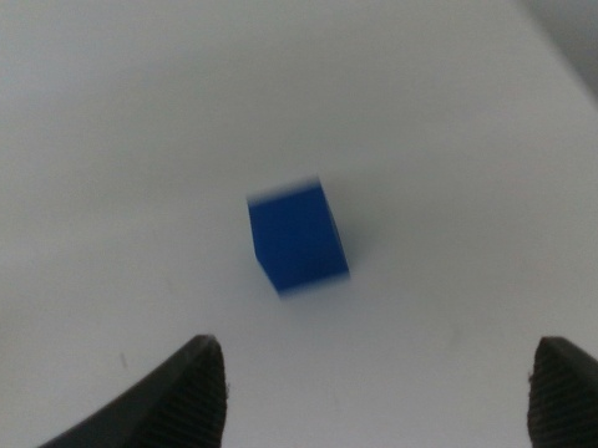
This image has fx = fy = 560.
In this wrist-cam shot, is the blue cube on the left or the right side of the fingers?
left
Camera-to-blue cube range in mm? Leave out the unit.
343
